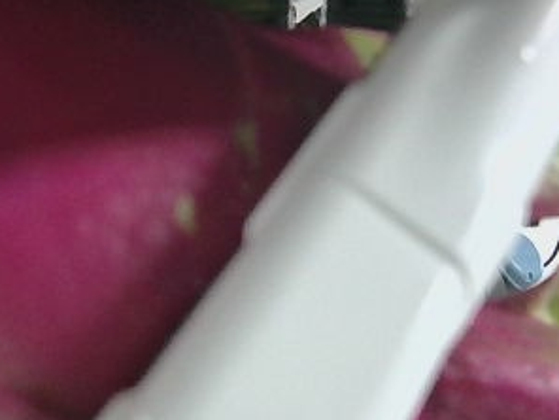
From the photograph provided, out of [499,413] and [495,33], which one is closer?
[495,33]

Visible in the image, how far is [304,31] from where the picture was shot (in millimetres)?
100

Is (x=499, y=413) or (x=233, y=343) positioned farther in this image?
(x=499, y=413)

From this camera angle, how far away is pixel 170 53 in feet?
0.292

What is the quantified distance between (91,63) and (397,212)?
34 mm

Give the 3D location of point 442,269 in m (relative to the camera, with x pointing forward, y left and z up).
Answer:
(0.075, -0.014, -0.005)

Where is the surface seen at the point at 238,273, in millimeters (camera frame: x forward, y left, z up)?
(76, 4, -5)

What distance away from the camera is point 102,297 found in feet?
0.260

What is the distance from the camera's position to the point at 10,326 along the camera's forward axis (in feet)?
0.255

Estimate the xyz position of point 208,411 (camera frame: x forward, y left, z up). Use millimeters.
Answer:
(70, 6, -16)

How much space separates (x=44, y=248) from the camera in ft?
0.257

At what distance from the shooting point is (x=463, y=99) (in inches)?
3.06

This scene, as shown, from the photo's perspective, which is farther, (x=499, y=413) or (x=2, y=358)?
(x=499, y=413)

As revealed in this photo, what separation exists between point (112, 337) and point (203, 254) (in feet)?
0.038

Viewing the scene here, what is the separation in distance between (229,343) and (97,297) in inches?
0.58

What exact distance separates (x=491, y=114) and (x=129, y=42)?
0.121 ft

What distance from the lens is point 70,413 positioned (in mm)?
79

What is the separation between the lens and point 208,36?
0.092m

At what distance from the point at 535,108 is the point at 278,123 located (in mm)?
25

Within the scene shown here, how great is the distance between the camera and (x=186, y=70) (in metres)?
0.088
